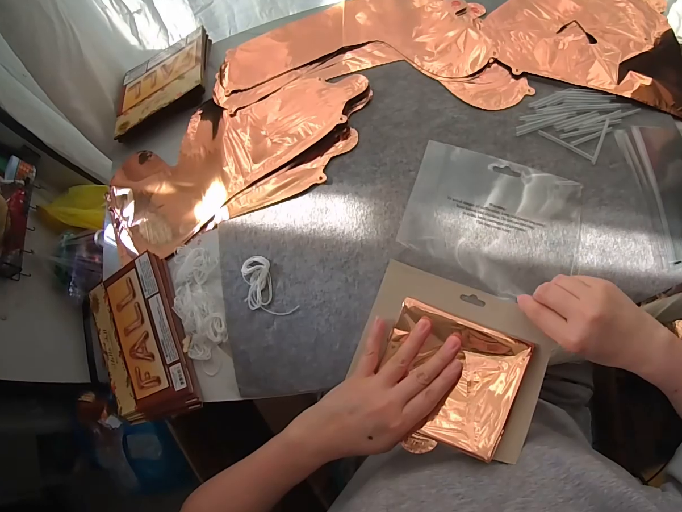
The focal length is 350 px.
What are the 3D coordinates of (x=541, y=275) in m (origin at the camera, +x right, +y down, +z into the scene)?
(0.215, 0.025, 0.333)

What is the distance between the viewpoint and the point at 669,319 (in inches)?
18.63

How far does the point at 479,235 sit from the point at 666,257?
264mm

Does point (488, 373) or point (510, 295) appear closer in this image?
point (488, 373)

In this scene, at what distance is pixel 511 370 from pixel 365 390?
144 mm

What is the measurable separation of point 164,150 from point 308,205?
292 mm

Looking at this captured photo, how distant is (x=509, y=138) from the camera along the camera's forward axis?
0.376 m

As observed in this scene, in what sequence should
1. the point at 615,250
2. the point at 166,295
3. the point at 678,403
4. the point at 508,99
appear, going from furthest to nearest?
1. the point at 166,295
2. the point at 508,99
3. the point at 615,250
4. the point at 678,403

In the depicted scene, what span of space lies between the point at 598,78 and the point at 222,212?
567 mm

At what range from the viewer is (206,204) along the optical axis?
44.7 cm

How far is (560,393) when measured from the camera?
0.457 m

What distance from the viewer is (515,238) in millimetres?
349

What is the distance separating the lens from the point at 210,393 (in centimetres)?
39.5

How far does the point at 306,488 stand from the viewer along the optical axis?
2.105 feet

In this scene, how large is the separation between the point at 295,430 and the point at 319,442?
1.09 inches

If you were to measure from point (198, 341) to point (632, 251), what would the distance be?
21.58 inches

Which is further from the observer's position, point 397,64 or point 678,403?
point 397,64

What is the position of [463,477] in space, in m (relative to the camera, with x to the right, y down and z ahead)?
(0.101, 0.207, 0.259)

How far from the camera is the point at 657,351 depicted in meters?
0.216

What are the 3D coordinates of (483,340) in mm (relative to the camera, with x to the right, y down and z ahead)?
(140, 87, 324)

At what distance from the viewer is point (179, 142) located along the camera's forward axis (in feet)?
1.622

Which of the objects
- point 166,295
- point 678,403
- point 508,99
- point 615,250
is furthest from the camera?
point 166,295
